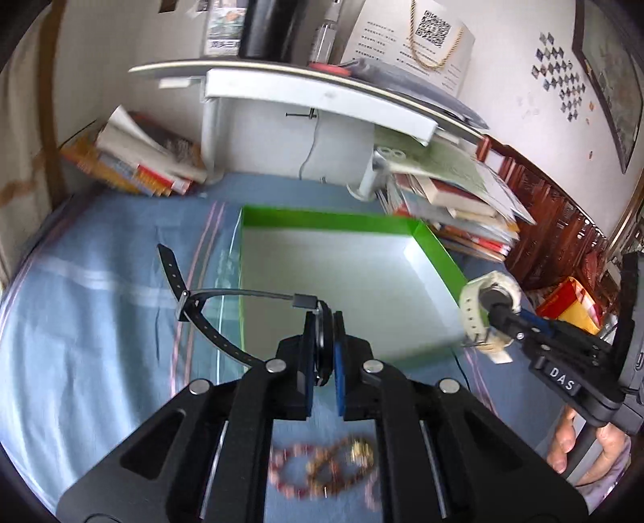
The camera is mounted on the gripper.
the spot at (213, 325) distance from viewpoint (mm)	242
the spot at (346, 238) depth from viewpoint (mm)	361
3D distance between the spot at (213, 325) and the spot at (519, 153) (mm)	928
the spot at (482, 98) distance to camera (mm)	456
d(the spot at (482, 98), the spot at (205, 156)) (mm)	698
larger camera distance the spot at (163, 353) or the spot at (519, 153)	spot at (519, 153)
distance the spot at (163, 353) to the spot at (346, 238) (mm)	283
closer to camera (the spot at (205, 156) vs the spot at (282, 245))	spot at (282, 245)
